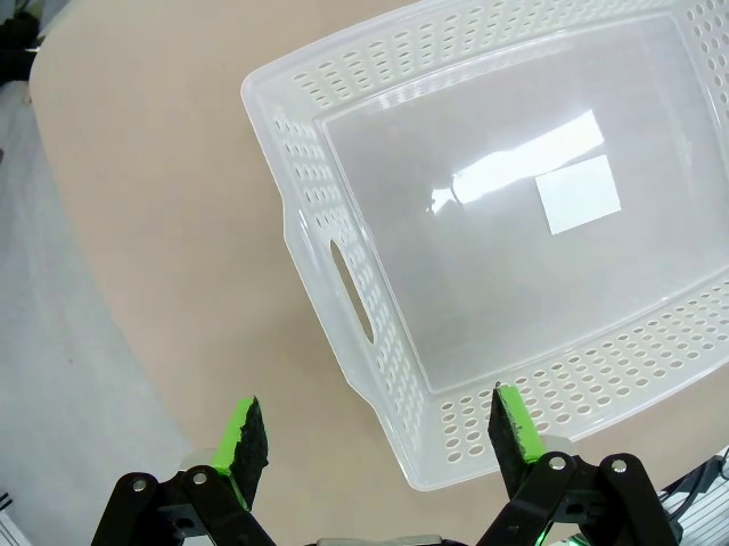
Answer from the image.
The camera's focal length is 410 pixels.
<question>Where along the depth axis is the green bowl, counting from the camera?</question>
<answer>I don't see any green bowl in this image.</answer>
